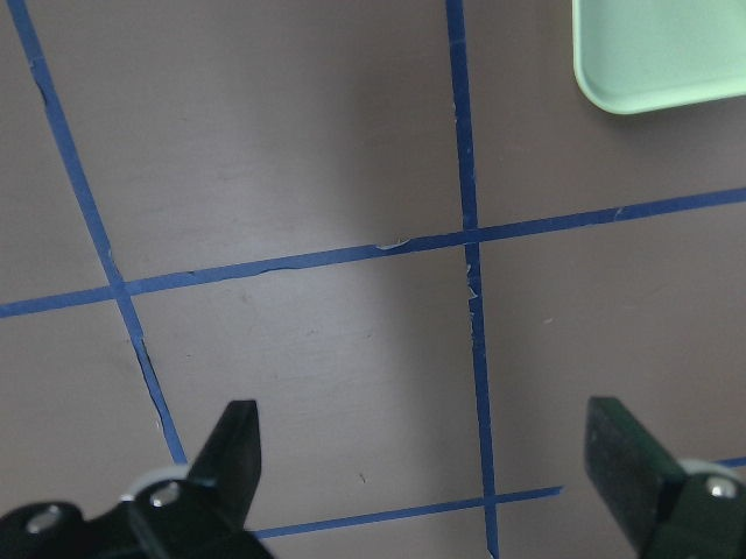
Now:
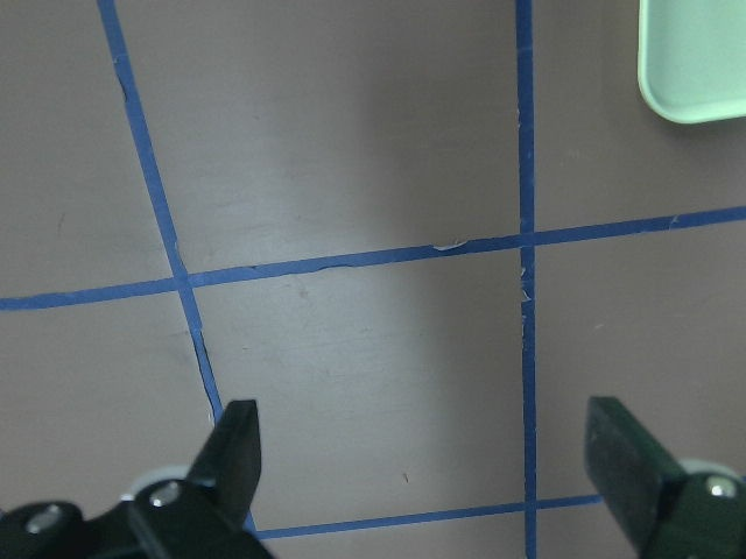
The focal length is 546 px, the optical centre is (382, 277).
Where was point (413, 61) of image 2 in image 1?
[343, 56]
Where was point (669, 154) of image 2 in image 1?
[610, 145]
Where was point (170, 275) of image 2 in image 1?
[106, 283]
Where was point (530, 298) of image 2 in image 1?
[477, 295]
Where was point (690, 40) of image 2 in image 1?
[626, 28]
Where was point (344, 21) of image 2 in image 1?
[268, 17]
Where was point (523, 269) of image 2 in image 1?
[469, 266]
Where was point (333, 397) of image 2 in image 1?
[284, 401]
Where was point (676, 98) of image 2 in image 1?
[614, 88]
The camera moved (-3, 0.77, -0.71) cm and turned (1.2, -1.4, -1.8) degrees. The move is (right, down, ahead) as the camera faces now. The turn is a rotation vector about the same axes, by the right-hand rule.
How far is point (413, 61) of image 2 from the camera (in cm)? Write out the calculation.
Match in image 1: (343, 56)
Lens distortion: small
With the camera's turn undone = (343, 56) rotated by (-1.2, 1.4, 1.8) degrees = (363, 69)
Parallax in x = 363 - 413 = -50 px
Pixels from centre = 363 - 382 = -19 px
Depth = (focal length * move right - pixels from centre * move ahead) / parallax = (546 * (-3) - (-19) * (-0.71)) / (-50) = (-1638 - 13.49) / (-50) = -1651.49 / (-50) = 33.0 cm
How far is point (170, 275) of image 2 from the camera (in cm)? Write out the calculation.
Match in image 1: (106, 283)
Lens distortion: small
With the camera's turn undone = (106, 283) rotated by (-1.2, 1.4, 1.8) degrees = (122, 286)
Parallax in x = 122 - 170 = -48 px
Pixels from centre = 122 - 382 = -260 px
Depth = (focal length * move right - pixels from centre * move ahead) / parallax = (546 * (-3) - (-260) * (-0.71)) / (-48) = (-1638 - 184.6) / (-48) = -1822.6 / (-48) = 38.0 cm
